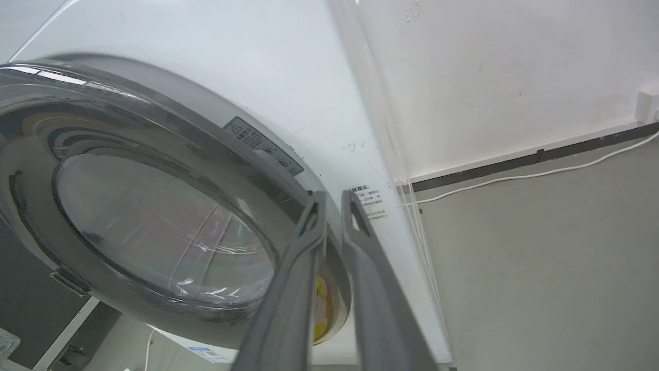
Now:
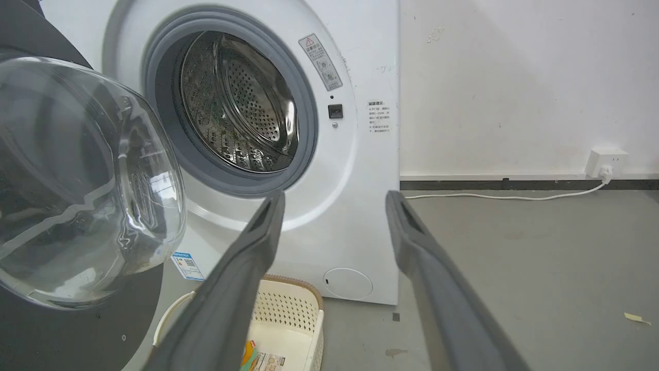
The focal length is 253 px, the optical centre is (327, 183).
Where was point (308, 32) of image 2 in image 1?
[230, 117]
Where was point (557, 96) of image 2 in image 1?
[584, 40]
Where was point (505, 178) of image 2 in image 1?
[540, 150]
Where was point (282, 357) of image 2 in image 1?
out of view
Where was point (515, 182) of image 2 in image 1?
[552, 151]
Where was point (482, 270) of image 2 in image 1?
[542, 283]
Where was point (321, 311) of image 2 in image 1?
out of view
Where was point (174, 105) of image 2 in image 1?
hidden
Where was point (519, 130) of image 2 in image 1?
[545, 92]
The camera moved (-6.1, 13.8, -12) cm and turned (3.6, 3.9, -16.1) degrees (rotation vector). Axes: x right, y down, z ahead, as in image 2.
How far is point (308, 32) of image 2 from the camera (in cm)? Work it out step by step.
In image 1: (230, 117)
Lens distortion: small
Without the rotation = (230, 117) rotated by (-3.6, -3.9, 16.1) degrees = (232, 105)
Parallax in x = 232 - 308 = -76 px
Pixels from centre = 232 - 327 = -95 px
Depth = (focal length * move right - pixels from centre * move ahead) / parallax = (253 * (-6.1) - (-95) * (-12)) / (-76) = (-1543.3 - 1140) / (-76) = -2683.3 / (-76) = 35.3 cm
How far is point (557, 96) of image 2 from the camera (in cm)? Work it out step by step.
In image 1: (584, 40)
Lens distortion: too large to triangulate
Depth ~ 73.9 cm
